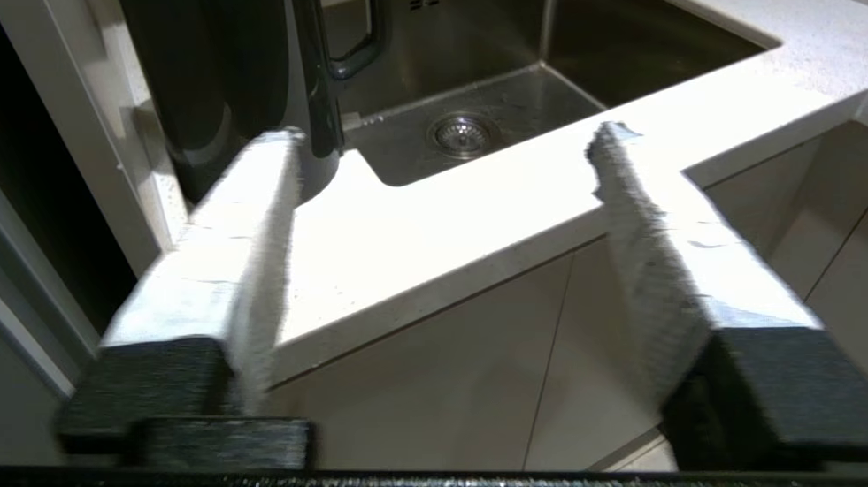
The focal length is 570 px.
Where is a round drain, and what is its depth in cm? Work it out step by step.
Position in the image: (462, 130)
Endpoints: (429, 131), (491, 139)
Size in the image = sqrt((491 - 429)**2 + (139 - 131)**2) = 63 px
Physical size ~ 9.8 cm
Distance from the camera = focal length * physical size / size in the image = 570 * 9.8 / 63 = 88.7 cm
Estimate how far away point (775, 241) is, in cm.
75.6
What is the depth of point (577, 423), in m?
0.83
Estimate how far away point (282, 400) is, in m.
0.43
